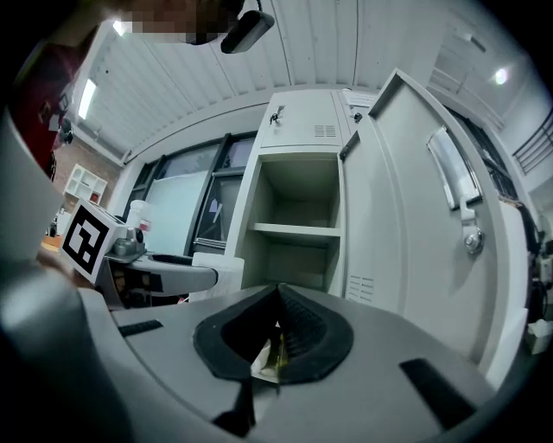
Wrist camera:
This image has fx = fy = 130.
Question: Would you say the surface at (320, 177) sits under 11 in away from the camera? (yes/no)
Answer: no

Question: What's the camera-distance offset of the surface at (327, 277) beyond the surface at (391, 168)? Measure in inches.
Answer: 13.3 in

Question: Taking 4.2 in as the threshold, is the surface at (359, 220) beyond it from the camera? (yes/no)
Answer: yes

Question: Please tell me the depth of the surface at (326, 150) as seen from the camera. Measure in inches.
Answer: 13.6 in

